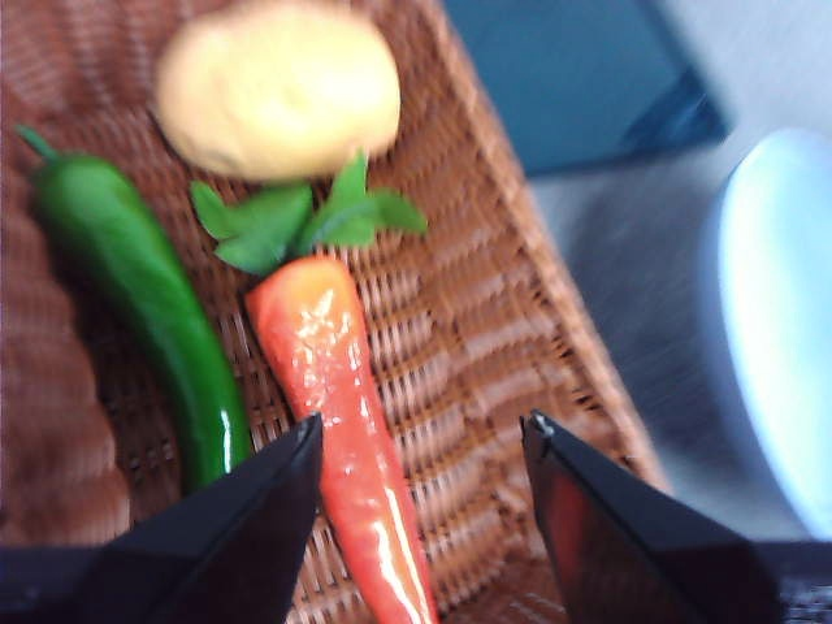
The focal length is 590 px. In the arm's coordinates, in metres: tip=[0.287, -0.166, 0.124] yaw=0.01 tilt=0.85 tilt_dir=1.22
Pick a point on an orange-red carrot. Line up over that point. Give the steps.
Orange-red carrot: at (341, 417)
Spot straight below the gripper: (318, 494)
Gap right in the picture ~ -0.002 m
Gap up in the picture ~ 0.020 m
Picture right, in the arm's axes = (cos(yaw), sin(yaw)) = (cos(0.01), sin(0.01)) = (1.000, 0.010)
Picture up, in the arm's axes = (-sin(yaw), cos(yaw)) = (-0.010, 1.000)
Move = gap right * picture right + gap up * picture up = -0.002 * (1.000, 0.010) + 0.020 * (-0.010, 1.000) = (-0.002, 0.020) m
Goal = tip + move = (0.287, -0.166) + (-0.002, 0.020) = (0.285, -0.146) m
Distance to move = sqrt((-0.002)**2 + 0.020**2) = 0.02010 m
Already lined up (within 0.02 m)? 0.02010 >= 0.02, so no
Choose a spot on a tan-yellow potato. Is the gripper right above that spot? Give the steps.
Tan-yellow potato: at (278, 89)
Spot straight below the gripper: (318, 494)
Gap right in the picture ~ -0.039 m
Gap up in the picture ~ 0.129 m
Picture right, in the arm's axes = (cos(yaw), sin(yaw)) = (cos(0.01), sin(0.01)) = (1.000, 0.010)
Picture up, in the arm's axes = (-sin(yaw), cos(yaw)) = (-0.010, 1.000)
Move = gap right * picture right + gap up * picture up = -0.039 * (1.000, 0.010) + 0.129 * (-0.010, 1.000) = (-0.040, 0.129) m
Goal = tip + move = (0.287, -0.166) + (-0.040, 0.129) = (0.247, -0.037) m
Distance to move = sqrt((-0.040)**2 + 0.129**2) = 0.135 m
Lined up (within 0.02 m)? 0.135 >= 0.02, so no
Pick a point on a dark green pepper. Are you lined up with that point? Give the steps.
Dark green pepper: at (137, 306)
Spot straight below the gripper: (318, 494)
Gap right in the picture ~ -0.071 m
Gap up in the picture ~ 0.051 m
Picture right, in the arm's axes = (cos(yaw), sin(yaw)) = (cos(0.01), sin(0.01)) = (1.000, 0.010)
Picture up, in the arm's axes = (-sin(yaw), cos(yaw)) = (-0.010, 1.000)
Move = gap right * picture right + gap up * picture up = -0.071 * (1.000, 0.010) + 0.051 * (-0.010, 1.000) = (-0.072, 0.050) m
Goal = tip + move = (0.287, -0.166) + (-0.072, 0.050) = (0.215, -0.116) m
Distance to move = sqrt((-0.072)**2 + 0.050**2) = 0.088 m
Lined up (within 0.02 m)? 0.088 >= 0.02, so no
